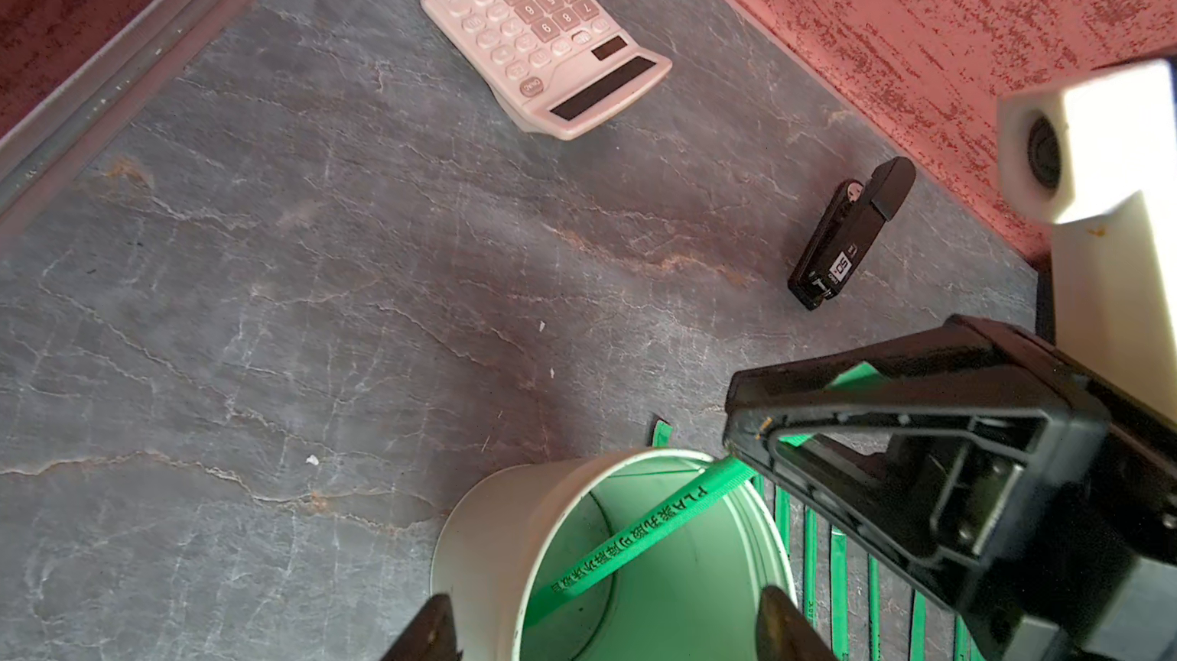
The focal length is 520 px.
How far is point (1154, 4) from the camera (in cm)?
41.0
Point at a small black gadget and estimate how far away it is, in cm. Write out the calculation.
Location: (850, 234)
Edges: (797, 299), (897, 156)
Size in pixels = sqrt((897 - 797)^2 + (299 - 156)^2) = 174 px
Real size ≈ 15.0 cm
Depth = focal length * real size / size in pixels = 520 * 15.0 / 174 = 44.8 cm
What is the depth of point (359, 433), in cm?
27.4
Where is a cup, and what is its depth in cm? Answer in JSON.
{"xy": [479, 623], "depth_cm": 16.5}
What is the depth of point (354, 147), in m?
0.31
